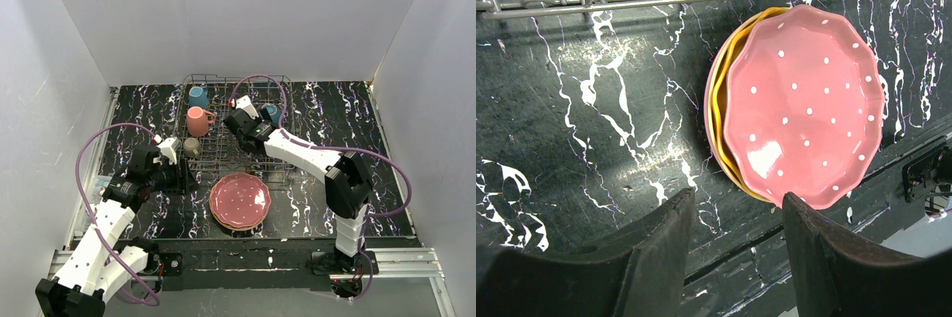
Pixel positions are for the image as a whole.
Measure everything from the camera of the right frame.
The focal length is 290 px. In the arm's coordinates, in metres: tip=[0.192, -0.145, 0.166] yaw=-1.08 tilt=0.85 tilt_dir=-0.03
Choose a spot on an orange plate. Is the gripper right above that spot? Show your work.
Orange plate: pixel (720, 105)
Where the gripper would land: (660, 156)
Error right in the image: about 0.039 m
Error up in the image: about 0.048 m
Image right, in the arm's axes = (cos(yaw), sin(yaw)) = (cos(-1.08), sin(-1.08)) = (0.471, -0.882)
Image up, in the arm's axes = (-sin(yaw), cos(yaw)) = (0.882, 0.471)
Move = error right * image right + error up * image up = 0.039 * (0.471, -0.882) + 0.048 * (0.882, 0.471) = (0.061, -0.012) m
Target = tip + move = (0.192, -0.145) + (0.061, -0.012) = (0.253, -0.157) m
Distance to move = sqrt(0.061^2 + (-0.012)^2) = 0.062 m
Lined up (within 0.02 m)? 0.062 >= 0.02, so no
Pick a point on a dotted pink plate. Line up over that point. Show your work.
Dotted pink plate: pixel (804, 105)
Where the gripper would land: (660, 156)
Error right in the image: about 0.134 m
Error up in the image: about 0.050 m
Image right, in the arm's axes = (cos(yaw), sin(yaw)) = (cos(-1.08), sin(-1.08)) = (0.471, -0.882)
Image up, in the arm's axes = (-sin(yaw), cos(yaw)) = (0.882, 0.471)
Move = error right * image right + error up * image up = 0.134 * (0.471, -0.882) + 0.050 * (0.882, 0.471) = (0.107, -0.095) m
Target = tip + move = (0.192, -0.145) + (0.107, -0.095) = (0.299, -0.240) m
Distance to move = sqrt(0.107^2 + (-0.095)^2) = 0.143 m
Lined up before moving (within 0.02 m)? 0.143 >= 0.02, so no
